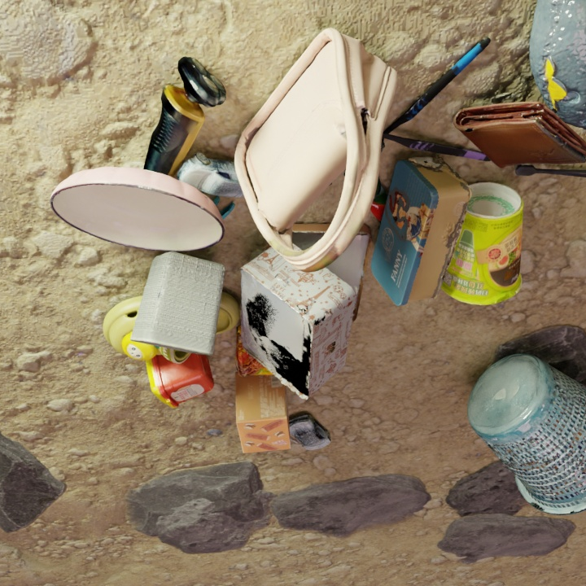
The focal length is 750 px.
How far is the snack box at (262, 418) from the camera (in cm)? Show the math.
Opposite edges: (257, 375), (265, 451)
True size parallel to the image plane ≈ 12.0 cm
Size in pixels = √((265 - 257)² + (451 - 375)²) = 76 px
Depth = focal length · true size / size in pixels = 750 · 12.0 / 76 = 118.4 cm
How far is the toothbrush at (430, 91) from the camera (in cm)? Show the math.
Opposite edges: (485, 37), (484, 160)
True size parallel to the image plane ≈ 13.5 cm
Size in pixels = √((485 - 484)² + (160 - 37)²) = 123 px
Depth = focal length · true size / size in pixels = 750 · 13.5 / 123 = 82.3 cm
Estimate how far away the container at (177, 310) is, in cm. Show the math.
Opposite edges: (192, 256), (172, 349)
True size parallel to the image plane ≈ 11.9 cm
Size in pixels = √((192 - 172)² + (349 - 256)²) = 95 px
Depth = focal length · true size / size in pixels = 750 · 11.9 / 95 = 93.9 cm
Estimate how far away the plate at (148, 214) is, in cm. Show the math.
Opposite edges: (50, 198), (224, 226)
True size parallel to the image plane ≈ 19.8 cm
Size in pixels = √((224 - 50)² + (226 - 198)²) = 176 px
Depth = focal length · true size / size in pixels = 750 · 19.8 / 176 = 84.4 cm
